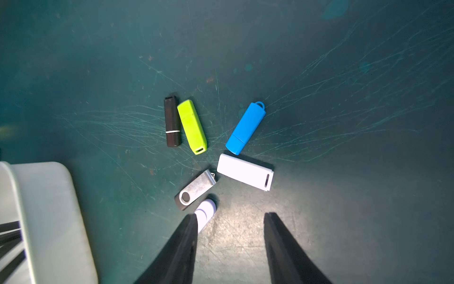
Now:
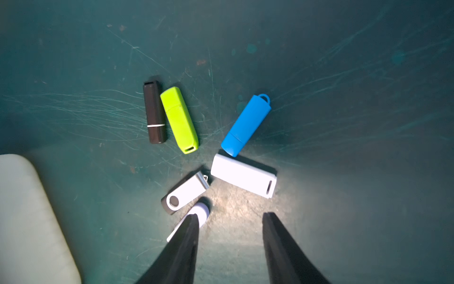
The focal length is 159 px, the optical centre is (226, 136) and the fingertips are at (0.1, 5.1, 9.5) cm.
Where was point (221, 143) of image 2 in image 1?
[225, 144]
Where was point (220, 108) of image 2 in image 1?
[225, 115]
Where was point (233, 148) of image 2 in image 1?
[236, 148]
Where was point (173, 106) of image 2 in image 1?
[187, 115]
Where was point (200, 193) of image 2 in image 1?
[208, 189]
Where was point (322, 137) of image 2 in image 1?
[310, 135]
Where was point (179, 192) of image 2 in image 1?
[190, 188]
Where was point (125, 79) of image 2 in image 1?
[150, 96]
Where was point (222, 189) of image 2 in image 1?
[227, 186]
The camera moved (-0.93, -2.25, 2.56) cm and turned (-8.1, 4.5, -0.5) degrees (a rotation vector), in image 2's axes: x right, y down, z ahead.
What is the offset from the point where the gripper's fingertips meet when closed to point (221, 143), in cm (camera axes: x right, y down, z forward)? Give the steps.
Match in image 1: (225, 144)
Lens distortion: small
Corrected for the turn = (225, 144) rotated by (8.1, -4.5, 0.5) degrees = (212, 121)
Parallax in y = 121 - 143 = -22 px
Pixels from centre = 121 - 136 = -15 px
Depth = (focal length × move down - pixels from centre × move ahead) / parallax = (159 × (-2.25) - (-15) × 2.56) / (-22) = (-357.75 - (-38.4)) / (-22) = -319.35 / (-22) = 14.5 cm
Right of the camera = (x - centre x) × depth / focal length = (221 - 226) × 14.5 / 159 = -0.5 cm
Down from the camera = (y - centre y) × depth / focal length = (143 - 136) × 14.5 / 159 = 0.6 cm
Offset = (right, down, depth) - fingertips = (-0.5, 0.6, 14.5) - (0.1, 5.1, 9.5) = (-0.6, -4.5, 5.0) cm
Between the fingers? no
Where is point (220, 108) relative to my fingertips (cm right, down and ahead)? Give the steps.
Match in image 1: (225, 115)
Lens distortion: small
Corrected for the turn = (225, 115) rotated by (8.1, -4.5, 0.5) degrees = (213, 91)
Parallax in y = 91 - 108 = -17 px
Pixels from centre = 91 - 136 = -45 px
Depth = (focal length × move down - pixels from centre × move ahead) / parallax = (159 × (-2.25) - (-45) × 2.56) / (-17) = (-357.75 - (-115.2)) / (-17) = -242.55 / (-17) = 14.3 cm
Right of the camera ≈ -0.5 cm
Down from the camera ≈ -2.3 cm
Offset = (right, down, depth) - fingertips = (-0.5, -2.3, 14.3) - (0.1, 5.1, 9.5) = (-0.6, -7.4, 4.8) cm
Between the fingers? no
